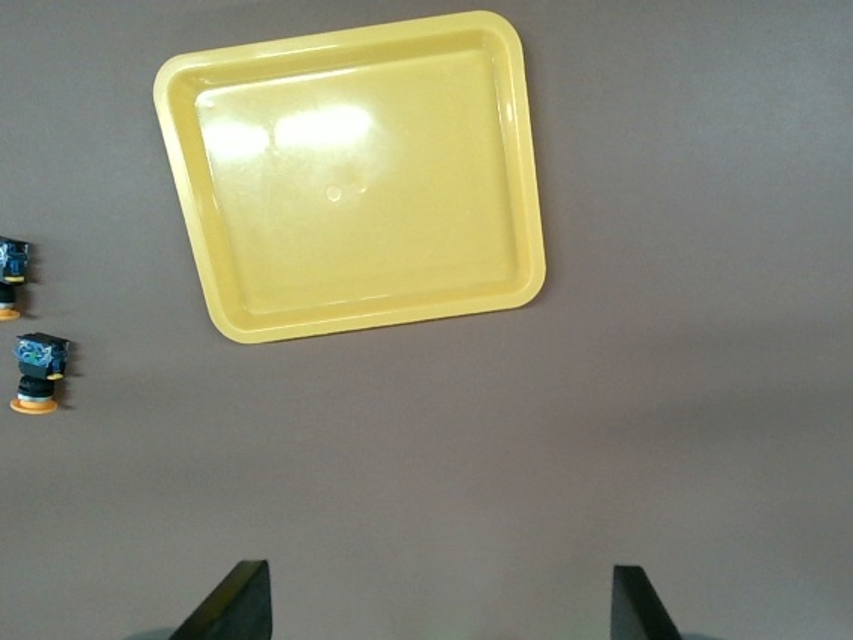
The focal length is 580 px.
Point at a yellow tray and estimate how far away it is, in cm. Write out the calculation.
Pixel: (361, 175)
Opposite edges: (181, 204), (535, 154)
Apparent span = sqrt((535 - 181)^2 + (204 - 154)^2) = 358 px
Physical span: about 33.6 cm
Distance from the camera = focal length * physical span / apparent span = 580 * 33.6 / 358 = 54.4 cm
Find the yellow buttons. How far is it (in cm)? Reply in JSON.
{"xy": [38, 374], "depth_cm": 57.9}
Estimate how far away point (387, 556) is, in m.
0.671
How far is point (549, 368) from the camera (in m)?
0.615
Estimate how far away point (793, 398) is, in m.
0.625
